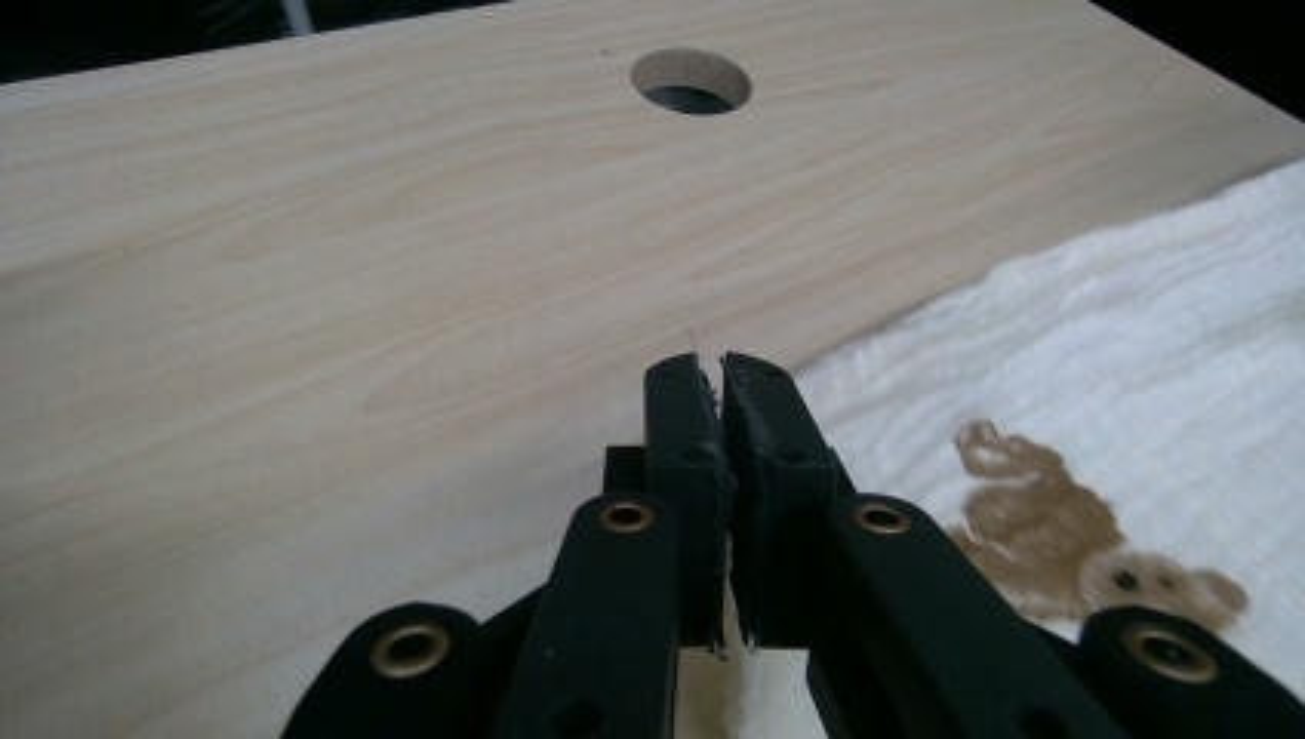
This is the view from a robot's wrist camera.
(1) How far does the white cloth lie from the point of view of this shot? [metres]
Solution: Depth: 0.208 metres.
